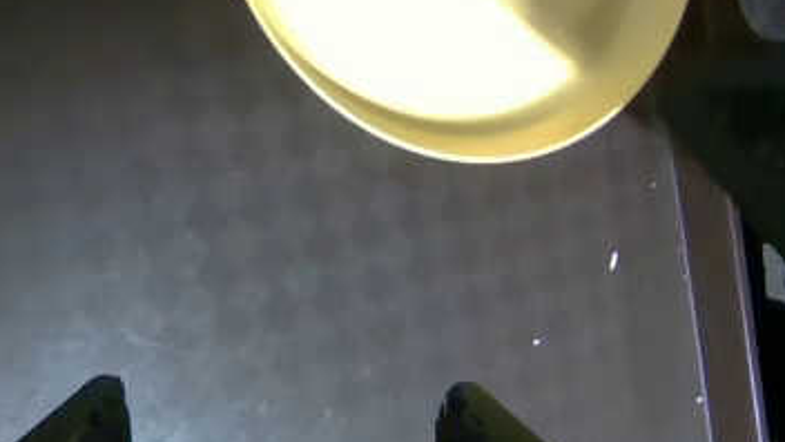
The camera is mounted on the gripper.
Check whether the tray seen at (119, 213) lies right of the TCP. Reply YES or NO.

NO

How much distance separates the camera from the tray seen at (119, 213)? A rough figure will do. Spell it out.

two hundred eighteen millimetres

